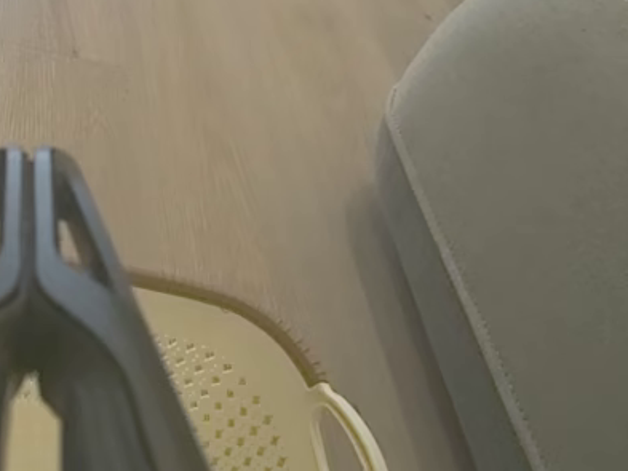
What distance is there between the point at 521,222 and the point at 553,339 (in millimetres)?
82

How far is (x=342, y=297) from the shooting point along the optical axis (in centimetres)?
77.1

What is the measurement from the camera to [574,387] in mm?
579

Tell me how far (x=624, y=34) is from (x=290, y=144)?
35.7cm

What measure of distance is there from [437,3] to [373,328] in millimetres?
666

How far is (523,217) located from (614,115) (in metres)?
0.093

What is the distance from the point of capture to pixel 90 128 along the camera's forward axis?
73.1 cm

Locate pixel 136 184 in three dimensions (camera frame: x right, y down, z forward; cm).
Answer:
(-15.8, -4.2, 72.3)

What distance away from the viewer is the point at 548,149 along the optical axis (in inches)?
24.39

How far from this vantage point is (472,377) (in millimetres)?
665

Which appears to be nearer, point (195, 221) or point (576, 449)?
point (576, 449)

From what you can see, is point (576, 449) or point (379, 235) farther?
point (379, 235)

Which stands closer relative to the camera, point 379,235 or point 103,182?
point 103,182

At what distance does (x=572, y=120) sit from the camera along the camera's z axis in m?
0.607

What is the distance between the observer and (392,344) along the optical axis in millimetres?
768

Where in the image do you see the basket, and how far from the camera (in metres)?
(266, 436), 0.522 metres

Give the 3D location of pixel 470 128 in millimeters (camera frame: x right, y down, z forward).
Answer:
(118, -86, 682)

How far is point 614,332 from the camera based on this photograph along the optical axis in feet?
1.837
